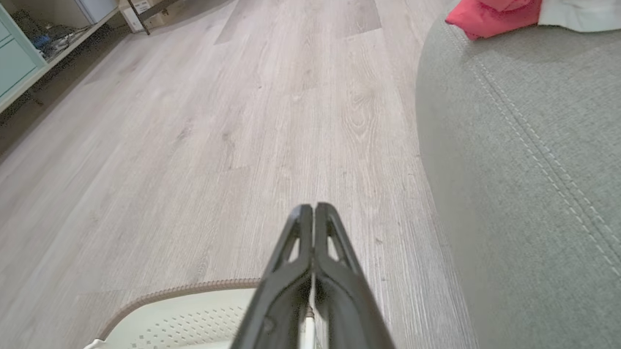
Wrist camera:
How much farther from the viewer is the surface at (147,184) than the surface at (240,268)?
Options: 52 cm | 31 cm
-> 31 cm
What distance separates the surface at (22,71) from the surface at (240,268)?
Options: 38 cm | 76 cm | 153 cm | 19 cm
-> 153 cm
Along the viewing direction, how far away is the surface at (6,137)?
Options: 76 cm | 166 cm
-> 166 cm
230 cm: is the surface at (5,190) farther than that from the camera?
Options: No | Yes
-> No
